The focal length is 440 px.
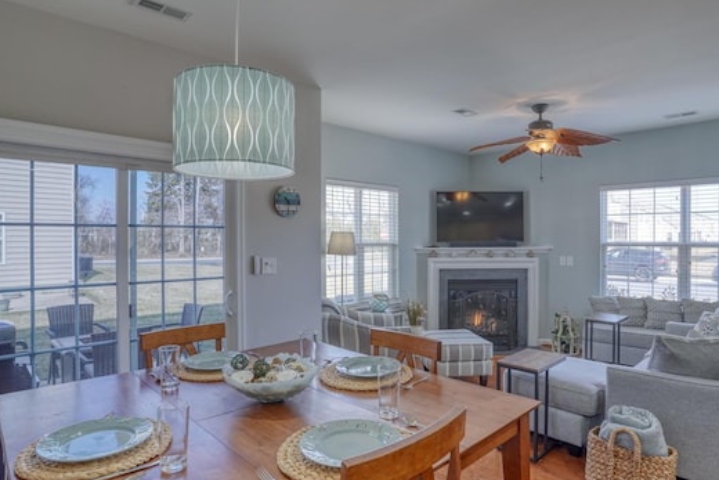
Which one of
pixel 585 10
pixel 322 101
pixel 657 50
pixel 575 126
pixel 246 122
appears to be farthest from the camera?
pixel 575 126

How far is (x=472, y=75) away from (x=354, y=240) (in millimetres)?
2156

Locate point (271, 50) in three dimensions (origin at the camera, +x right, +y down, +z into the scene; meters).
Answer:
(-0.57, -1.24, 2.88)

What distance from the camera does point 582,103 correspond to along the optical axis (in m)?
3.94

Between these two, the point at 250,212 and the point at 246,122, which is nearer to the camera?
the point at 246,122

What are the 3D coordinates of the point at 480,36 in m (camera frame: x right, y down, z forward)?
(0.74, -1.25, 2.68)

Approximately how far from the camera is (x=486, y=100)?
3902 mm

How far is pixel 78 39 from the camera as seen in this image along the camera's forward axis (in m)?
2.51

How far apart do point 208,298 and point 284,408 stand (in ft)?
5.83

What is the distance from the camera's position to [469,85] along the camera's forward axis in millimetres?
3525

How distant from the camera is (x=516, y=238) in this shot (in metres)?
5.93

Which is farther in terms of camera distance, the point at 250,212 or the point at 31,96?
the point at 250,212

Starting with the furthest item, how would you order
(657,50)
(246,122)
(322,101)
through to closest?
1. (322,101)
2. (657,50)
3. (246,122)

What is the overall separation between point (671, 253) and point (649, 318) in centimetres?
86

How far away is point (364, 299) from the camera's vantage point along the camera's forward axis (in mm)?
5203

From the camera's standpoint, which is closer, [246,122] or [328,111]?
[246,122]

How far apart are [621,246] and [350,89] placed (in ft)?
12.8

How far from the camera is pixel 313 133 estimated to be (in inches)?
141

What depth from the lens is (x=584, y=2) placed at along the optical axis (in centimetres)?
226

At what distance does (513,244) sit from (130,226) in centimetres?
472

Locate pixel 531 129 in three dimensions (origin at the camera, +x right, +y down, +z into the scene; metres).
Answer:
(1.52, -0.98, 3.84)

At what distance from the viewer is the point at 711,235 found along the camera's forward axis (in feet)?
15.4

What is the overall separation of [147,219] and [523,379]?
2.78 m
